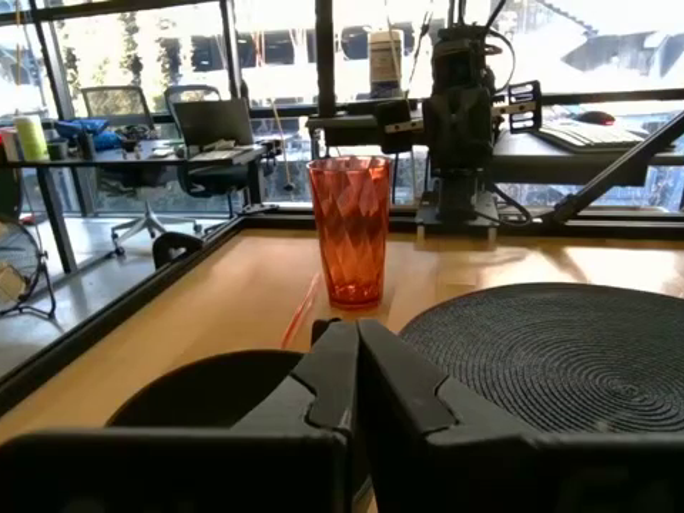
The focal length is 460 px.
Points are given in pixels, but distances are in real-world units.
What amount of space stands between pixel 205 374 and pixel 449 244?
0.481 m

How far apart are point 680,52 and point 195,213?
2.945 meters

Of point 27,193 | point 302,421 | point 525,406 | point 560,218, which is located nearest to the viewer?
point 302,421

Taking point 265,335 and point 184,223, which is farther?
point 184,223

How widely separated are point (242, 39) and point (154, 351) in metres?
2.796

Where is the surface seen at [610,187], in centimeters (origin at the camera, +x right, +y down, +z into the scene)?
(37.7, -9.7, 67.1)

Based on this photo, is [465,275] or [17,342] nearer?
[465,275]

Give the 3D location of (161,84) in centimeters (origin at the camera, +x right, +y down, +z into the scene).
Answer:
(-120.1, -114.1, 298.5)

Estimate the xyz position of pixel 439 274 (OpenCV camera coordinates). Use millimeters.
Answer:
(122, 23, 595)

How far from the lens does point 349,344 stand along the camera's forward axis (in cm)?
8.9

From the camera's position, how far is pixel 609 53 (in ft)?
8.655

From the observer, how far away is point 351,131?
1.046 meters

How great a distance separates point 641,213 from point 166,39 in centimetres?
298.6

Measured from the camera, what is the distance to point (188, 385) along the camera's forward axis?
0.285 meters

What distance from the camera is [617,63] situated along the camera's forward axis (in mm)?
2646

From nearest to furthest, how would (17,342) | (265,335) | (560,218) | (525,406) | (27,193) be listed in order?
(525,406)
(265,335)
(560,218)
(17,342)
(27,193)

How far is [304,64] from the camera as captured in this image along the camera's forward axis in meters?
2.799

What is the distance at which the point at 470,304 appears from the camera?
20.19 inches

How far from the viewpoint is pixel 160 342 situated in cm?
46.3

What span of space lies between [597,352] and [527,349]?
0.192 feet

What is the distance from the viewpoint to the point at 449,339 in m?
0.444

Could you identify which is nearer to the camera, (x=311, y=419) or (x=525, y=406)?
(x=311, y=419)

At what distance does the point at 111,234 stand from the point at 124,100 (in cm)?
89.9
